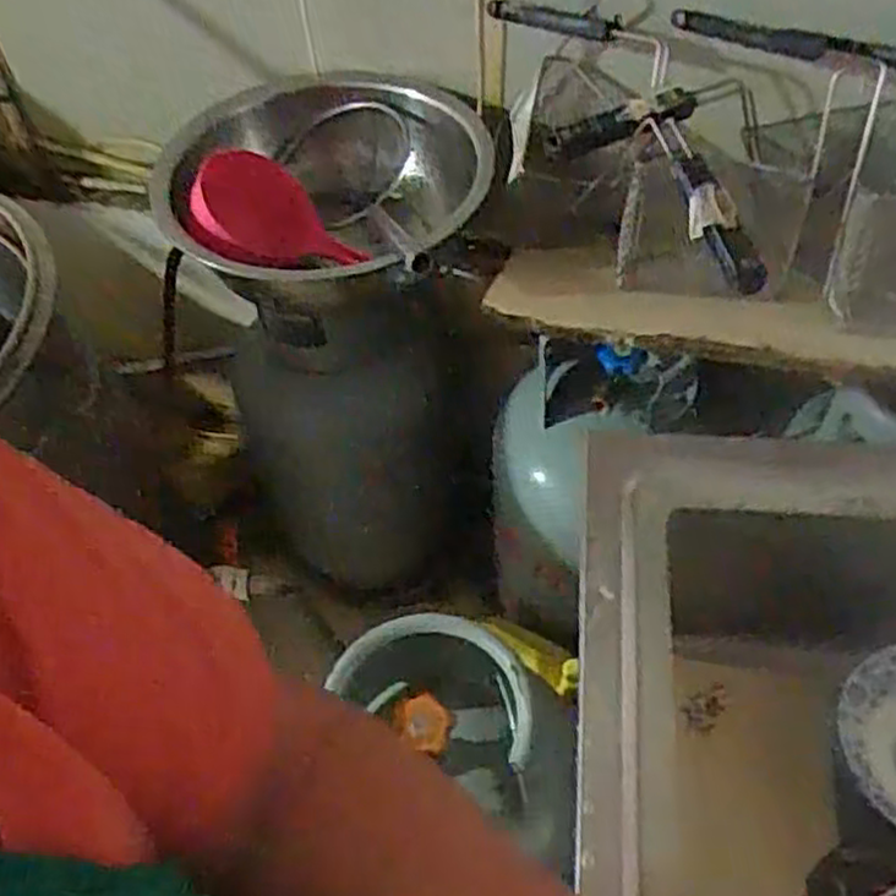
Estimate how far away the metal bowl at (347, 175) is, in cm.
105.5
